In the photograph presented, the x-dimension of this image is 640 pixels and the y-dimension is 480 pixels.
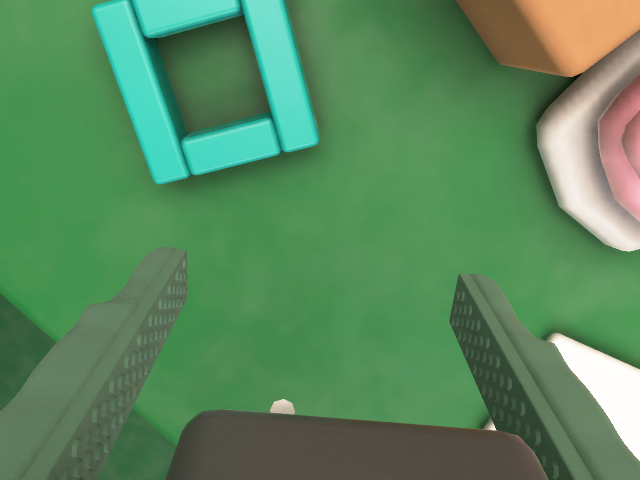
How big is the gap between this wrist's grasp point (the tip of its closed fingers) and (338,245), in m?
0.12

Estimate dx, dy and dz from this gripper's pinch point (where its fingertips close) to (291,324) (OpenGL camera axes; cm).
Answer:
(-1.6, -3.3, -13.9)

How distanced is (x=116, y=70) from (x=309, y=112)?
0.279 feet

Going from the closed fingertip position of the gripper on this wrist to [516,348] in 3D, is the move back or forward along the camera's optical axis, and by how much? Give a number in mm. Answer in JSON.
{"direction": "back", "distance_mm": 42}

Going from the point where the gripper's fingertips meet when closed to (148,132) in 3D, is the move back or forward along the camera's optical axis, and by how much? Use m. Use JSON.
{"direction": "forward", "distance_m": 0.079}

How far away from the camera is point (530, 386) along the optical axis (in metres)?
0.11

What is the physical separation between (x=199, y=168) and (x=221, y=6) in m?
0.07

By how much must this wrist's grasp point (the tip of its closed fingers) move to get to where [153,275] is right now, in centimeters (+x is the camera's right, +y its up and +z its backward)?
(-4.4, 0.5, 2.4)

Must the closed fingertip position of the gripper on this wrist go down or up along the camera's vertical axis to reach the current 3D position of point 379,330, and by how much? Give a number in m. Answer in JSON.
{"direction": "down", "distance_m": 0.037}

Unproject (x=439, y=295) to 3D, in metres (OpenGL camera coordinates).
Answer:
(0.065, -0.030, -0.301)

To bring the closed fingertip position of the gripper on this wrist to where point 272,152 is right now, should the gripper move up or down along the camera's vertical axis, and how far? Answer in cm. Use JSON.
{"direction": "up", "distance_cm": 5.4}

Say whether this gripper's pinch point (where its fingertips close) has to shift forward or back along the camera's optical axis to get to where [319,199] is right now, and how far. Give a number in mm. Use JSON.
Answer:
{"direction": "forward", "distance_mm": 113}

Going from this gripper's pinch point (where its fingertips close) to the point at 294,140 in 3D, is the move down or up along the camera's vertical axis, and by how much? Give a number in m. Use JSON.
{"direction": "up", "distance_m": 0.059}

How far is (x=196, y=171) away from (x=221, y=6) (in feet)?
0.24

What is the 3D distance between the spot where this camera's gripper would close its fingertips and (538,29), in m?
0.11

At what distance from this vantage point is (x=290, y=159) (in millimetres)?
274

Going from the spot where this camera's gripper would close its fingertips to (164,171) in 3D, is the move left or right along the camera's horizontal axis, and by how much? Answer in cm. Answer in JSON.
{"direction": "left", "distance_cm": 7.2}

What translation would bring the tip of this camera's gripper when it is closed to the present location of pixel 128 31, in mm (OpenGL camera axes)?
(-81, 102, -64)

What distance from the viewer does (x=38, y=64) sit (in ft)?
0.85

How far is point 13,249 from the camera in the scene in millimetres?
291
